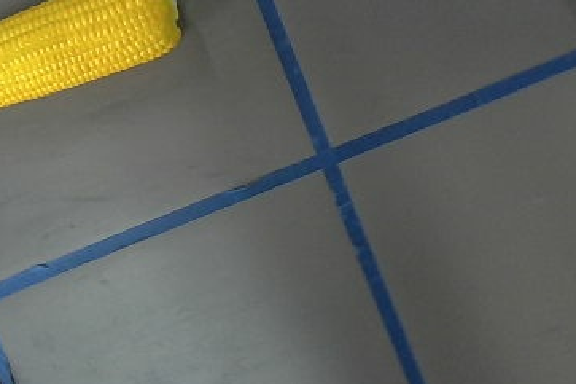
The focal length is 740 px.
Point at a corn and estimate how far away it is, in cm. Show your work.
Pixel: (38, 50)
Edges: (14, 14), (43, 95)
Size in pixels = sqrt((43 - 14)^2 + (95 - 14)^2) = 86 px
Real size: about 4.8 cm
Distance = focal length * real size / size in pixels = 740 * 4.8 / 86 = 41.3 cm
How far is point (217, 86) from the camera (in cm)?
45.3
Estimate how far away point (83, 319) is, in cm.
46.7
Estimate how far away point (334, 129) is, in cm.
45.3
